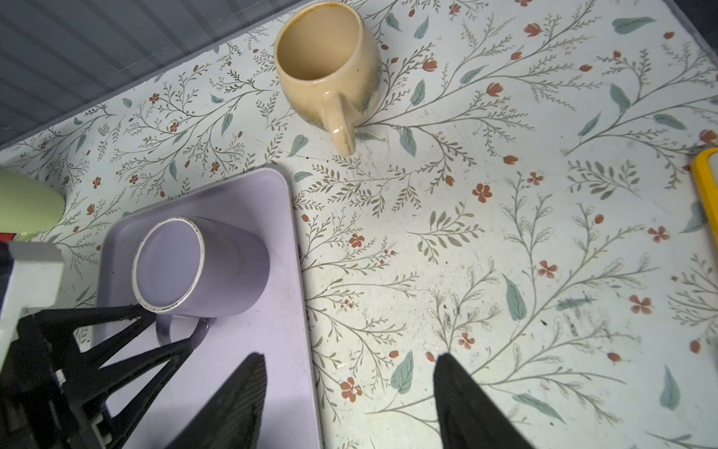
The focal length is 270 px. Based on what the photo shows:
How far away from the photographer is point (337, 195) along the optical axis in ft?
0.965

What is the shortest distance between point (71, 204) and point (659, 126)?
711 mm

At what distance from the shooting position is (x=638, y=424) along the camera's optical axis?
201mm

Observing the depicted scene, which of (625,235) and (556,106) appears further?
(556,106)

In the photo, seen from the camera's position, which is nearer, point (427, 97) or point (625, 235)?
point (625, 235)

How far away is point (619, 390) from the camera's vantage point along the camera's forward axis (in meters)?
0.207

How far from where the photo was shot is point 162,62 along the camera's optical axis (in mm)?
442

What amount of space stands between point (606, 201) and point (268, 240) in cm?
31.6

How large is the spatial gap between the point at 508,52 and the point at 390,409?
344 mm

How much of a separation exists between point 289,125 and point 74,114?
1.555 feet

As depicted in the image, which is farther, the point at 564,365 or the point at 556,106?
the point at 556,106

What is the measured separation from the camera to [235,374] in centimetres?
8.3

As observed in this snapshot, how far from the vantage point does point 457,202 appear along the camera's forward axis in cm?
26.3

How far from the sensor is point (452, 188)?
0.267 metres

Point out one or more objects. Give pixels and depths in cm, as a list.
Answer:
- floral-printed worktop [501,249]: 24.5 cm

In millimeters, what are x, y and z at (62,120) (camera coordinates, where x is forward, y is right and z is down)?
(474, -547, -180)

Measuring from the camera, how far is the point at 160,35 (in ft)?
1.322

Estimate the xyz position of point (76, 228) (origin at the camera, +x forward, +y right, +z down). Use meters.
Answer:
(0.382, -0.412, 0.005)
